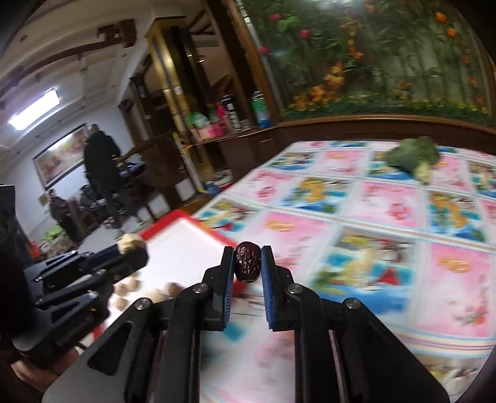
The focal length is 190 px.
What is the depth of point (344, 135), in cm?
106.1
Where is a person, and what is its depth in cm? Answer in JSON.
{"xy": [101, 174], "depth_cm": 203.8}
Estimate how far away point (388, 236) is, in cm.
20.5
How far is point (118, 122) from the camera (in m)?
3.828
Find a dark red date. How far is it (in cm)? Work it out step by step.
Pixel: (247, 262)
Endpoints: (247, 241), (247, 283)
Apparent size = 283 − 241 = 42 px
Actual size ≈ 2.6 cm
Distance = focal length × actual size / apparent size = 190 × 2.6 / 42 = 11.8 cm
